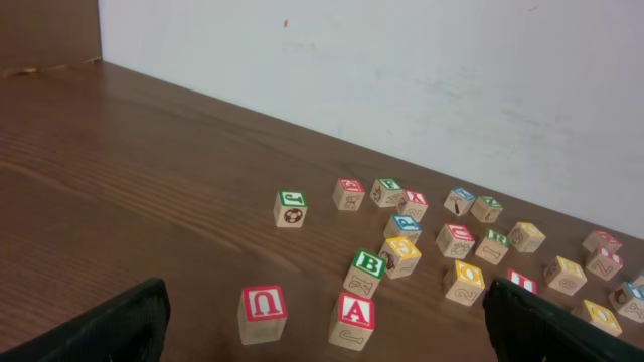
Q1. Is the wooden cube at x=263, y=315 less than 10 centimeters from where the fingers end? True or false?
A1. False.

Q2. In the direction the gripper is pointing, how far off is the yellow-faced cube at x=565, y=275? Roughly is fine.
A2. About 24 centimeters, forward only.

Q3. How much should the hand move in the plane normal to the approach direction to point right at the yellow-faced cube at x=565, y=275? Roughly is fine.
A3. Move 30 centimeters right and 21 centimeters down.

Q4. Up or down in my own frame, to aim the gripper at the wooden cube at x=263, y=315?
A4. It's down in the gripper's frame.

